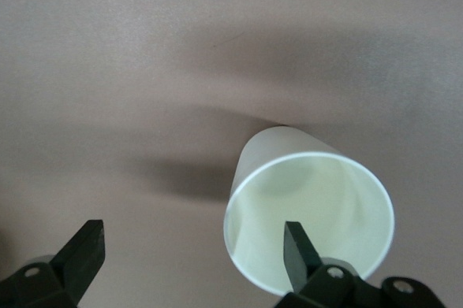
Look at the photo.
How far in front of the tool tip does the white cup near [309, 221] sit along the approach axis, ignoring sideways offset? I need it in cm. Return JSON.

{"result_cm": 3.0}

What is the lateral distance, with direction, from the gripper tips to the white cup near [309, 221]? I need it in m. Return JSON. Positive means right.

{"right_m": 0.072}

